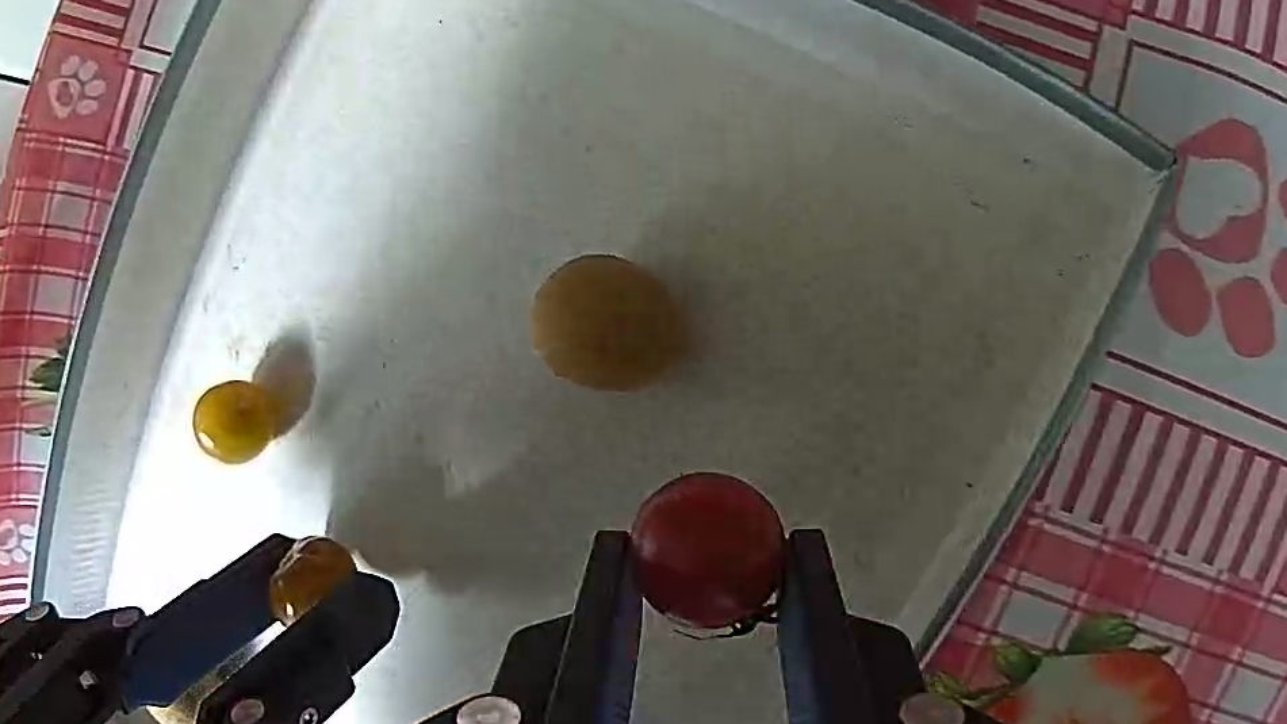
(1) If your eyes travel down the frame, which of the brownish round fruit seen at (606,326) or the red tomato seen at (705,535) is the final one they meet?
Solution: The red tomato.
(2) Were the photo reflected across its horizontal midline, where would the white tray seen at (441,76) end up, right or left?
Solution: Left.
